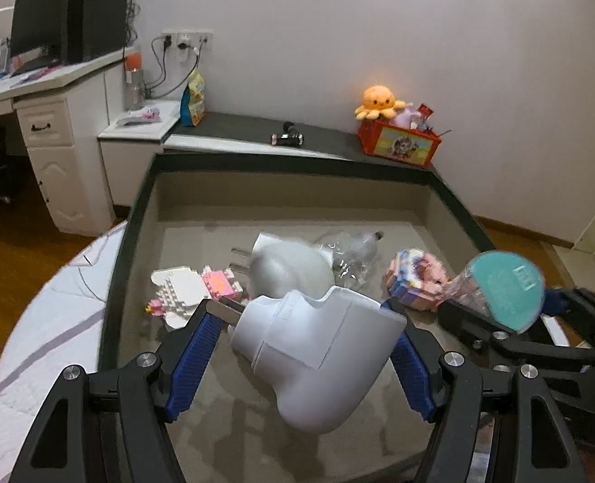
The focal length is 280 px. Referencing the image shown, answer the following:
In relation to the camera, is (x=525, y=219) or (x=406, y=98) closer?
(x=406, y=98)

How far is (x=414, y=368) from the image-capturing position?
0.077m

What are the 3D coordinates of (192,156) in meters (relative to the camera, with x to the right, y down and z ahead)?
(-0.086, -0.068, 0.209)

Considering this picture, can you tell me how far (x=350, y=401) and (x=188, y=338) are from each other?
58mm

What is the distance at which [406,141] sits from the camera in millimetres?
1071

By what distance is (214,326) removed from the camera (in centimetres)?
10.5

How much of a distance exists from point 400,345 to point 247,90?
1.273 m

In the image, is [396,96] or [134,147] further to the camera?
[396,96]

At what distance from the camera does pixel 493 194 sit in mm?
1511

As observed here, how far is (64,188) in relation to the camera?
823 millimetres

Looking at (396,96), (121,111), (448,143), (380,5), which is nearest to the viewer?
(380,5)

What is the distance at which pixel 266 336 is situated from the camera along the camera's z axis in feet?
0.281

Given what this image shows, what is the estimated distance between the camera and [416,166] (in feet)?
3.788

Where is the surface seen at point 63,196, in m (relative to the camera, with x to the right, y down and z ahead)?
(-0.971, -0.173, 0.850)

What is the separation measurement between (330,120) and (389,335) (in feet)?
4.252

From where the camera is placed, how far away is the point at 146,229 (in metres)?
0.178

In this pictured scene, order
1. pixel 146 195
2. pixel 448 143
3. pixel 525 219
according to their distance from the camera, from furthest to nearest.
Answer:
1. pixel 525 219
2. pixel 448 143
3. pixel 146 195

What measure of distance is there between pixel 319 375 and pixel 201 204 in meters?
0.198

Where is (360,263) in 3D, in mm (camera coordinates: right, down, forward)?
(49, 17, 212)

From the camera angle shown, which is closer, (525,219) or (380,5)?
(380,5)

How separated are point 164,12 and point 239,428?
139.8 centimetres

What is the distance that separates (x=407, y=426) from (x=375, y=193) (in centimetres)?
21.1

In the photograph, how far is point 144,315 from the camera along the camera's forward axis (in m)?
0.157
